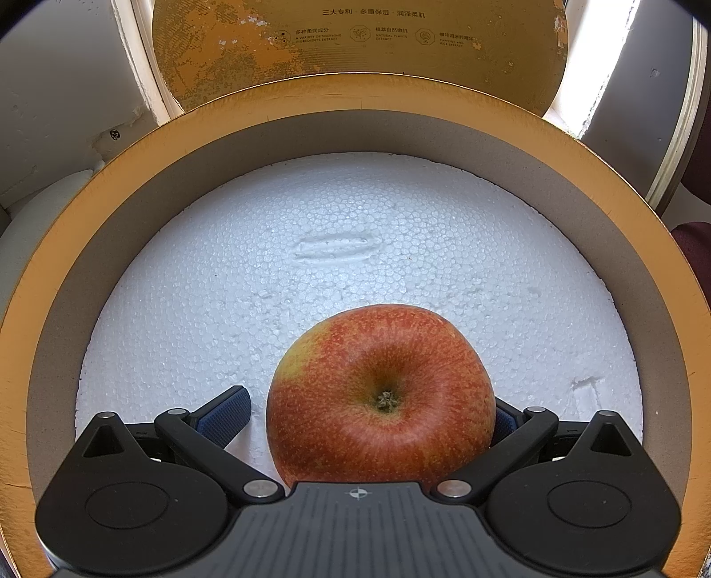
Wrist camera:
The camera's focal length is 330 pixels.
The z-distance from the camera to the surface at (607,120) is 10.7 inches.
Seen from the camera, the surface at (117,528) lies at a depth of 1.4 inches.
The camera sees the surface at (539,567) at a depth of 1.4 inches.
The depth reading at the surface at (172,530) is 1.7 inches.
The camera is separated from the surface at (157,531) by 1.6 inches.
